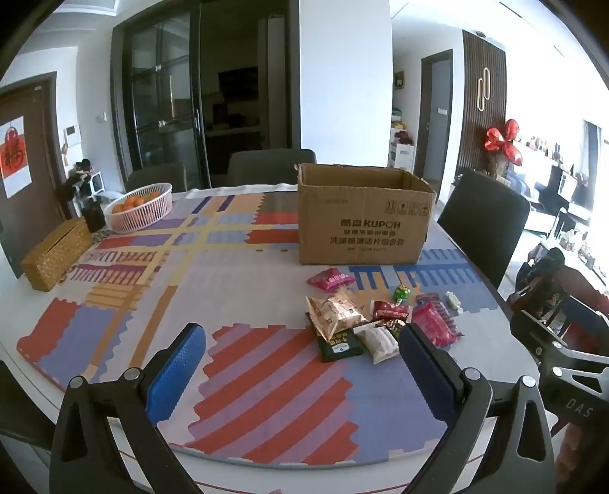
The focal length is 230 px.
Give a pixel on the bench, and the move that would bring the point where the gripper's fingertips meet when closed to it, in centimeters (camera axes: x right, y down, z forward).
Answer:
[267, 418], offset (-3.7, 13.7, 7.6)

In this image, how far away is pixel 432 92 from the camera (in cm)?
245.6

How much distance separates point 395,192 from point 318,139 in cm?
125.0

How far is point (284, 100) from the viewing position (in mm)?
1326

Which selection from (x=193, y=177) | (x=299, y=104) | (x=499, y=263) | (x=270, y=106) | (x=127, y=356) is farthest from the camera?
(x=193, y=177)

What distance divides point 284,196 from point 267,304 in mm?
451

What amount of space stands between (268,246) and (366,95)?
1334 millimetres

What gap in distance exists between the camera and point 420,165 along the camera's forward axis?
124.71 inches

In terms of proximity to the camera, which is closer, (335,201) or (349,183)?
(335,201)

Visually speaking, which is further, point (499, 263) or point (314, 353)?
point (499, 263)

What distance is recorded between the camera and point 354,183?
1.535 feet

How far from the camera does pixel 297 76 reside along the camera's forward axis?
1.131 metres

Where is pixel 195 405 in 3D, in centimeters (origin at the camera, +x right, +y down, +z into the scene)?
(-12.3, 17.0, 21.1)

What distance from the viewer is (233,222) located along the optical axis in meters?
0.574

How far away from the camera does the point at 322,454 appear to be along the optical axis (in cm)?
17.2

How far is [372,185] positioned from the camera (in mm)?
468

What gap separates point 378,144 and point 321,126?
15.85 inches

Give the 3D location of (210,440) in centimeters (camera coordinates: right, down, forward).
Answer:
(-9.6, 19.3, 17.8)
